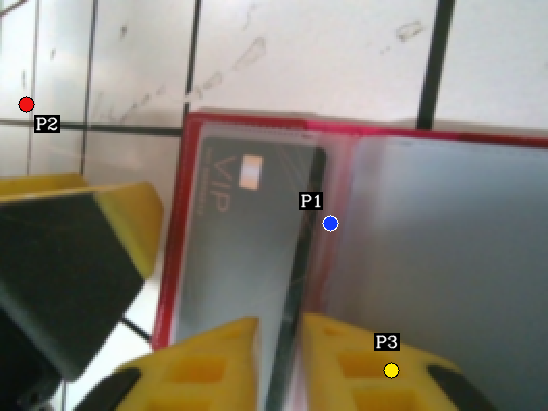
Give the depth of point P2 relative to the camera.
27.6 centimeters
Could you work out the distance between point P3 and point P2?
33.1 centimeters
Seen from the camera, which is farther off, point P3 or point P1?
point P1
